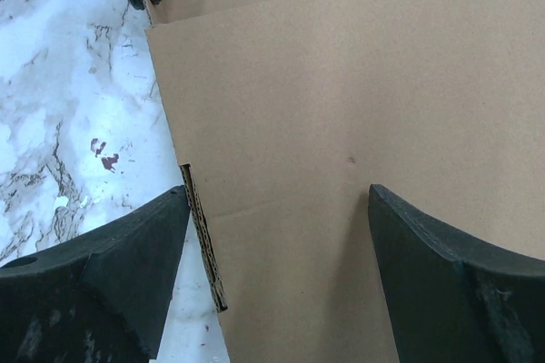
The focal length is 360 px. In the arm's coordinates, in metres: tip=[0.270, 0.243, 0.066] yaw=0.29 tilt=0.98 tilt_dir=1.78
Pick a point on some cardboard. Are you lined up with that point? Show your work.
Cardboard: at (424, 82)
Going straight down, the gripper lands at: (279, 194)
Gap right in the image: about 0.062 m
Gap up in the image: about 0.047 m
Image right, in the arm's axes = (cos(yaw), sin(yaw)) = (cos(0.29), sin(0.29)) = (0.958, 0.286)
Image up, in the arm's axes = (-sin(yaw), cos(yaw)) = (-0.286, 0.958)
Move = gap right * image right + gap up * image up = 0.062 * (0.958, 0.286) + 0.047 * (-0.286, 0.958) = (0.046, 0.063) m
Target = tip + move = (0.270, 0.243) + (0.046, 0.063) = (0.316, 0.306) m
Length of the move = sqrt(0.046^2 + 0.063^2) = 0.078 m
Lined up (within 0.02 m)? 0.078 >= 0.02, so no
